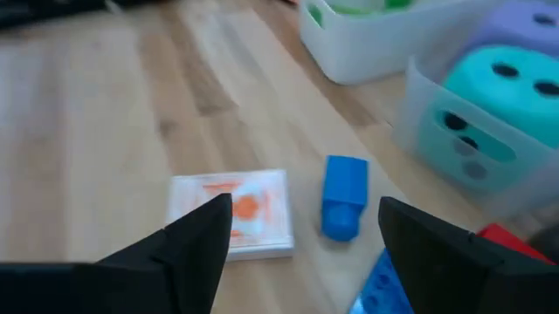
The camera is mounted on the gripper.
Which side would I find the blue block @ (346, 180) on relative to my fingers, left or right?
Hmm, right.
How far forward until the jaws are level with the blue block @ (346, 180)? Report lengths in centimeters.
9.6 cm from the fingertips.
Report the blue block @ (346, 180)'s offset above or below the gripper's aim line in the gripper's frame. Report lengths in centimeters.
You'd move 3.4 cm down.
